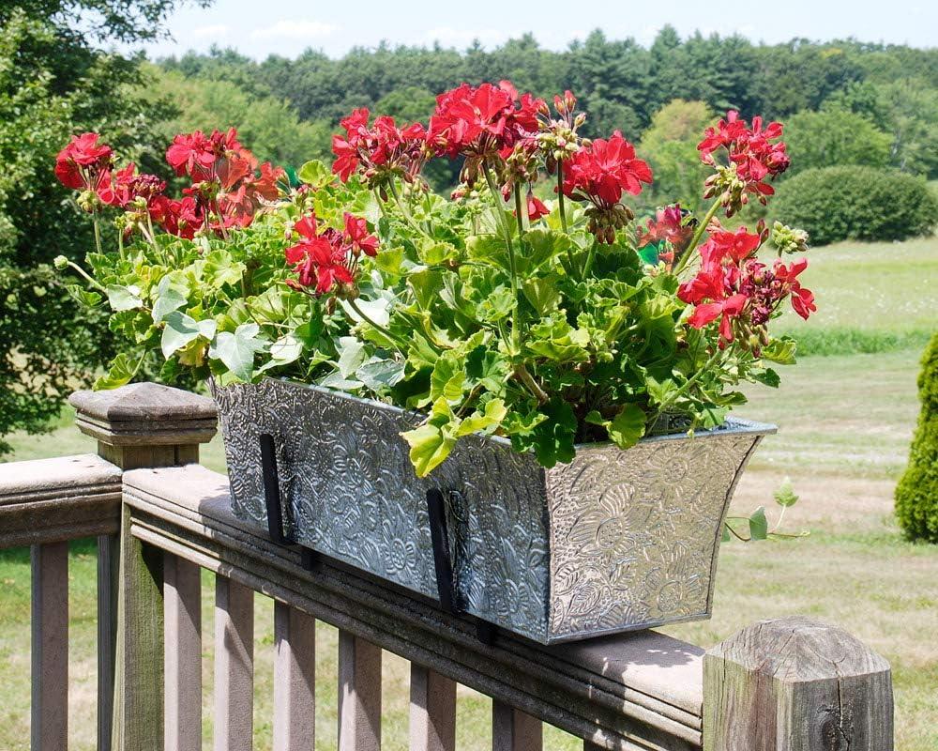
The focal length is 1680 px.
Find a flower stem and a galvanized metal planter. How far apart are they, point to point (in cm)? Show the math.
Flower stem: pixel (510, 257), depth ≈ 138.1 cm
Galvanized metal planter: pixel (495, 511), depth ≈ 146.0 cm
Gap across the image ≈ 21.4 cm
Depth gap = 146.0 − 138.1 = 7.9 cm
Total distance = √(gap across the image² + depth gap²) = √(21.4² + 7.9²) = 22.8 cm
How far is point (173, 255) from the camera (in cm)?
182.2
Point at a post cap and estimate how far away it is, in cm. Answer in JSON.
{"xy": [145, 415], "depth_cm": 217.1}
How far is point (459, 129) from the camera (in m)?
1.392
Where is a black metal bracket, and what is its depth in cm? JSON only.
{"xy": [447, 566], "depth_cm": 150.9}
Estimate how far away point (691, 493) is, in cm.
144.8
